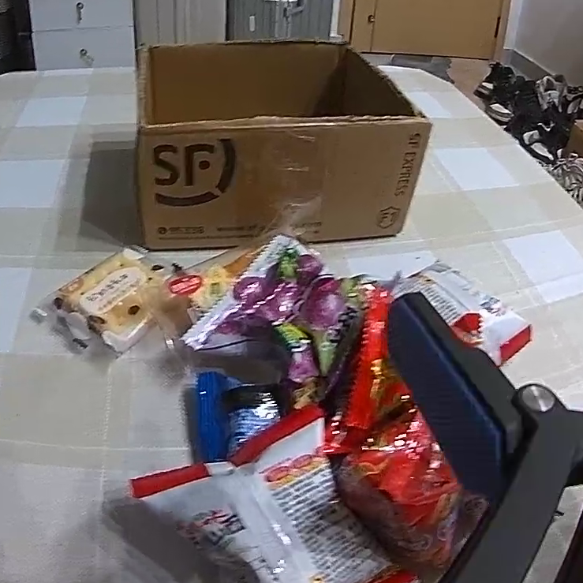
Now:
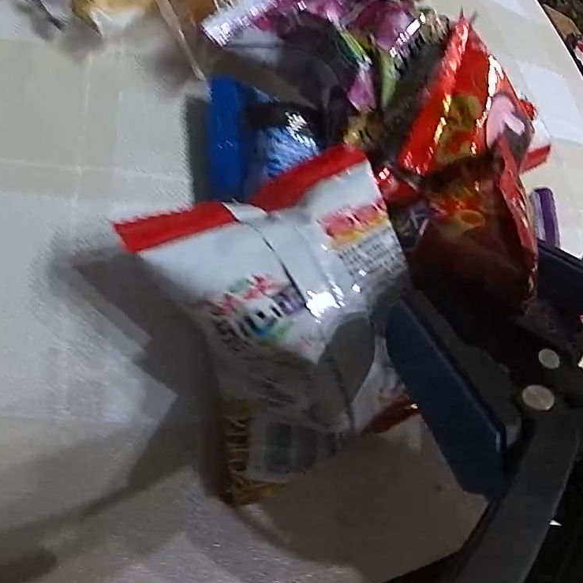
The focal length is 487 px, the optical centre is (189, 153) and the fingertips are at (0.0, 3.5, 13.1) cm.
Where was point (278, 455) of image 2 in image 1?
out of view
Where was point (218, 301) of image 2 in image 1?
[186, 526]
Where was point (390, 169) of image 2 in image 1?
[339, 420]
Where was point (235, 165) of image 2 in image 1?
[217, 435]
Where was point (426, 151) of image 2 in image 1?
[368, 402]
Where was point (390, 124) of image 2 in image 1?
[332, 385]
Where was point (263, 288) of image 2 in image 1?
[216, 517]
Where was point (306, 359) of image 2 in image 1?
[245, 560]
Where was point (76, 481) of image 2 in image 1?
out of view
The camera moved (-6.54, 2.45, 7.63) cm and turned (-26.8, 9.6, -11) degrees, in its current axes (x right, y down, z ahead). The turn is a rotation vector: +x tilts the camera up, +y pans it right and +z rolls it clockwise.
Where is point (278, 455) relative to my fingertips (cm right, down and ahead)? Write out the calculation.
In image 1: out of view, so can't triangulate
Depth by eye: about 13.2 cm
Right of the camera: about 2.9 cm
Down from the camera: about 9.7 cm
Offset = (right, down, depth) - fingertips = (2.9, 9.7, 13.2) - (0.0, 3.5, 13.1) = (2.9, 6.2, 0.1) cm
Is that point where the fingertips would close? no
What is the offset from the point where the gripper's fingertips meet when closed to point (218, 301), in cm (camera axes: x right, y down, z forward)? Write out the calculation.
In image 1: (186, 526)
Lens distortion: too large to triangulate
Depth by eye: about 14.1 cm
Right of the camera: about 0.9 cm
Down from the camera: about 4.5 cm
Offset = (right, down, depth) - fingertips = (0.9, 4.5, 14.1) - (0.0, 3.5, 13.1) = (0.9, 1.0, 1.0) cm
Is that point where the fingertips would close? maybe
